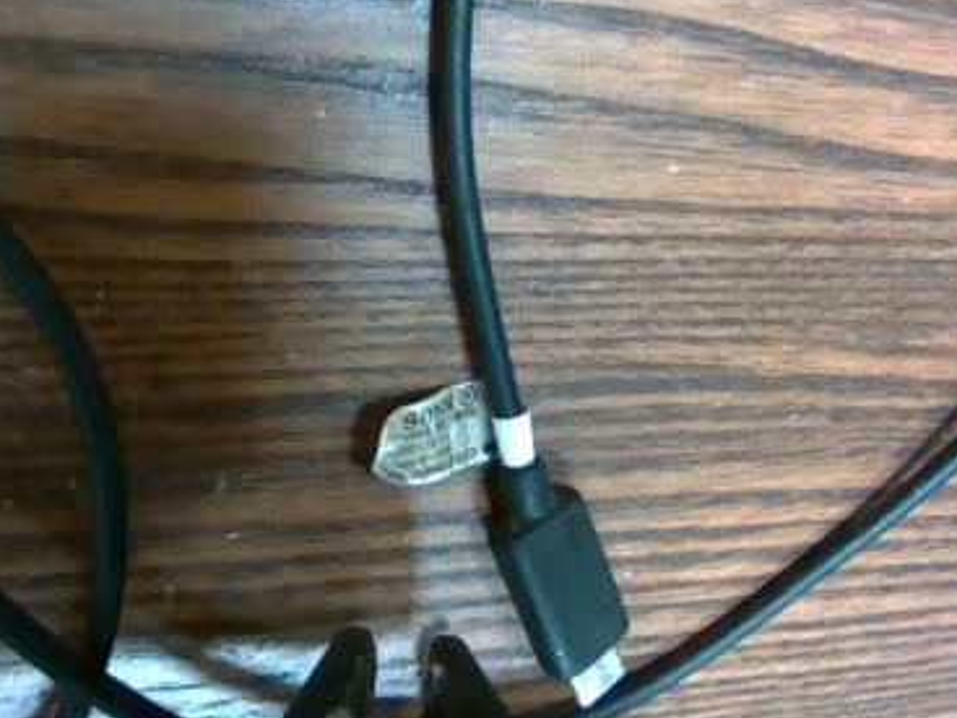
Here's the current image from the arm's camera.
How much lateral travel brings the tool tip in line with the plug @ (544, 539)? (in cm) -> 1.6cm to the right
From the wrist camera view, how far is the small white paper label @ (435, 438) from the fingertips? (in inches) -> roughly 1.1in
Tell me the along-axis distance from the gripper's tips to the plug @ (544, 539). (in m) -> roughly 0.009m
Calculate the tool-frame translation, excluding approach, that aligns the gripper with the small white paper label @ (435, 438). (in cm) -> 0.4cm to the right / 2.4cm up
